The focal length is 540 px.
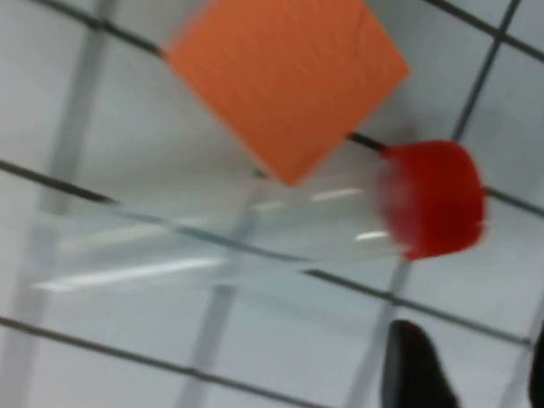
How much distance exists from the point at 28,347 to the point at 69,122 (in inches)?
2.64

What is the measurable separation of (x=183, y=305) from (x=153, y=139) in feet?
0.16

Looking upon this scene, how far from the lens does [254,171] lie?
0.510ft

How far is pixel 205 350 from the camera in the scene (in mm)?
161

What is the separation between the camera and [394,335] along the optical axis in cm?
10.6

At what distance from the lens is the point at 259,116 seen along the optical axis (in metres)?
0.14

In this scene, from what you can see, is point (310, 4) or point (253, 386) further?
point (253, 386)

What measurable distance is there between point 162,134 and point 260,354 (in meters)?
0.07

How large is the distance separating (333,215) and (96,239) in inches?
2.70

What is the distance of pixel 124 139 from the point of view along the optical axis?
14.6cm

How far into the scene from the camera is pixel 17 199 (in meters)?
0.15

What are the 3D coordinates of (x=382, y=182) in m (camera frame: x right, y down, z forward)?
(0.033, -0.006, 0.162)

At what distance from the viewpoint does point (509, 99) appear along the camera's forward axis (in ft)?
0.53

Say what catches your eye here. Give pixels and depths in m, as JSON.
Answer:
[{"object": "smooth red plastic cap", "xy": [432, 197], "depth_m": 0.151}, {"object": "orange square", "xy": [283, 67], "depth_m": 0.134}, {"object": "tube", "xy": [246, 228], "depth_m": 0.158}]

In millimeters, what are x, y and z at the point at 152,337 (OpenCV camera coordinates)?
(-35, 39, 158)

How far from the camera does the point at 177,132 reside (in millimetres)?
147

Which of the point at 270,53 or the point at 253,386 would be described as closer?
the point at 270,53
